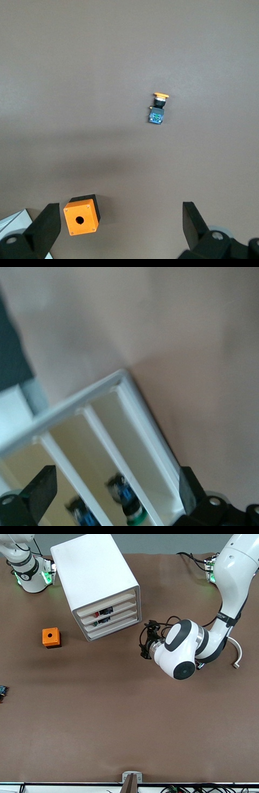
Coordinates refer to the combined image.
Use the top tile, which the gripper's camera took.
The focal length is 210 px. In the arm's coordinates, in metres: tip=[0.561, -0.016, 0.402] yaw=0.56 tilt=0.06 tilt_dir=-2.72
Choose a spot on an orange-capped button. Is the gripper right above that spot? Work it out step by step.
Orange-capped button: at (158, 107)
Going straight down, the gripper lands at: (138, 136)
Error right in the picture ≈ 0.051 m
Error up in the picture ≈ 0.076 m
Picture right, in the arm's axes = (cos(yaw), sin(yaw)) = (cos(0.56), sin(0.56)) = (0.847, 0.531)
Picture up, in the arm's axes = (-sin(yaw), cos(yaw)) = (-0.531, 0.847)
Move = error right * picture right + error up * picture up = 0.051 * (0.847, 0.531) + 0.076 * (-0.531, 0.847) = (0.003, 0.091) m
New position = tip + move = (0.561, -0.016) + (0.003, 0.091) = (0.564, 0.075) m
Distance to move = sqrt(0.003^2 + 0.091^2) = 0.091 m
Lined up (within 0.02 m)? 0.091 >= 0.02, so no
